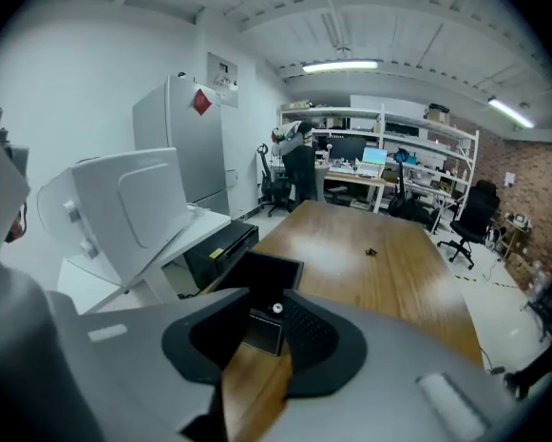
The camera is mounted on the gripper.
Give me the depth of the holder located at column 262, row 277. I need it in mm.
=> 223
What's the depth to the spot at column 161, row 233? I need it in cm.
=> 30.9
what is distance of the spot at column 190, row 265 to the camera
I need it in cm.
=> 88.4
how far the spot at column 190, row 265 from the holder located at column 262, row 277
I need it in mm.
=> 901
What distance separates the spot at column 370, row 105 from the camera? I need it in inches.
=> 108.2
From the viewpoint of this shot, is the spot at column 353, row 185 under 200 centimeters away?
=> No.
